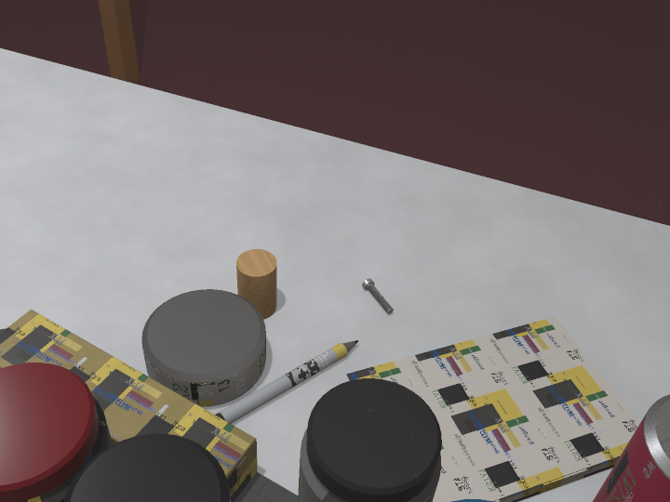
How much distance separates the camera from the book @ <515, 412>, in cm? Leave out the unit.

48.6

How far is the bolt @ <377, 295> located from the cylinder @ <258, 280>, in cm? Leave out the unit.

10.2

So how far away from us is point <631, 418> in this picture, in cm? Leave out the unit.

48.8

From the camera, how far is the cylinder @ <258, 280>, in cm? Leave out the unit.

52.0

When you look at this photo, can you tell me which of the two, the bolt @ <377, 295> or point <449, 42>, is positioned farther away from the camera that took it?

point <449, 42>

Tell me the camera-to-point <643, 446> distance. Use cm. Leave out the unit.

35.1

